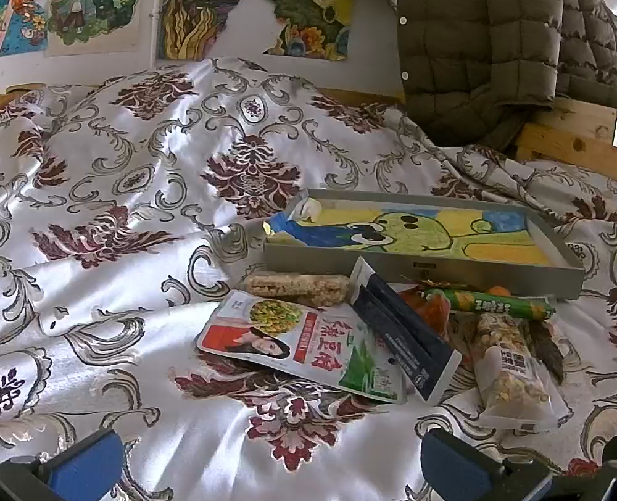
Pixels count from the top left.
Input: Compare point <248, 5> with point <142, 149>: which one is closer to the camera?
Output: point <142, 149>
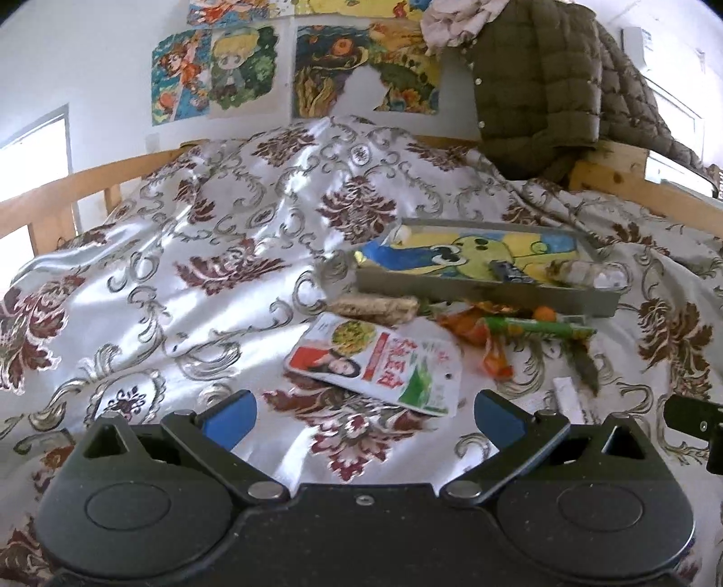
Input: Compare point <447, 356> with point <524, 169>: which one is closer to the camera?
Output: point <447, 356>
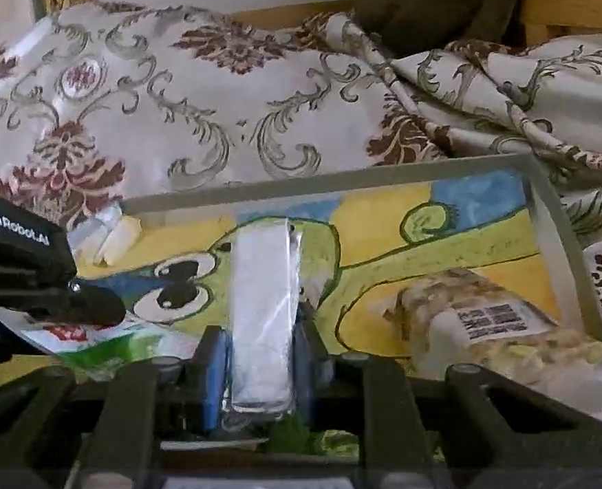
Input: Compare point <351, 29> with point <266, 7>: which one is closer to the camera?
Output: point <351, 29>
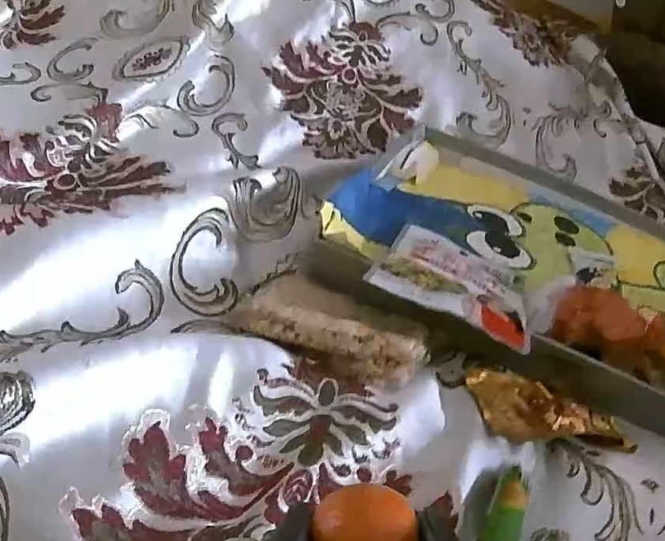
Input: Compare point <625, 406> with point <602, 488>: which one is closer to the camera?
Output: point <602, 488>
